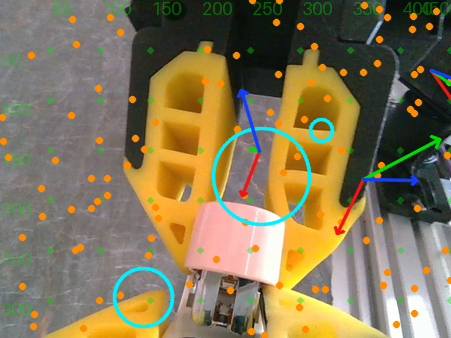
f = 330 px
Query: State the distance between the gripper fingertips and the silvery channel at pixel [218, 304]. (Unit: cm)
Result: about 2 centimeters
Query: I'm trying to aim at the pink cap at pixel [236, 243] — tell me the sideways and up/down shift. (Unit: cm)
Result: right by 0 centimeters, then up by 3 centimeters
